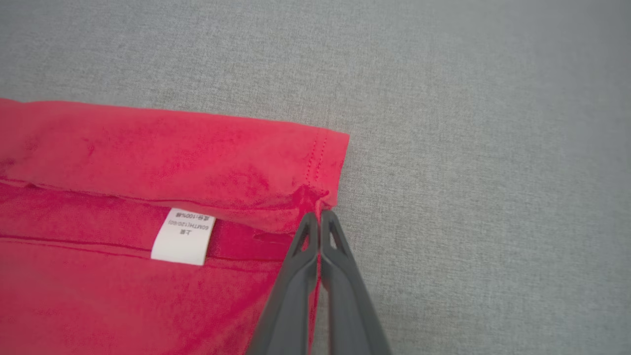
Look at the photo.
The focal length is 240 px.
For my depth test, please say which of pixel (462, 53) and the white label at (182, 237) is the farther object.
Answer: pixel (462, 53)
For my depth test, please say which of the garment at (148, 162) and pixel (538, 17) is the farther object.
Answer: pixel (538, 17)
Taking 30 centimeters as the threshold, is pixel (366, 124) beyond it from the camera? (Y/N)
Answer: N
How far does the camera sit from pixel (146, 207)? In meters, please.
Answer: 0.125 meters
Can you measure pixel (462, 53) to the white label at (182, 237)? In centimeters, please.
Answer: 22.1 centimeters
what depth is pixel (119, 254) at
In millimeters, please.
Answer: 119 millimeters
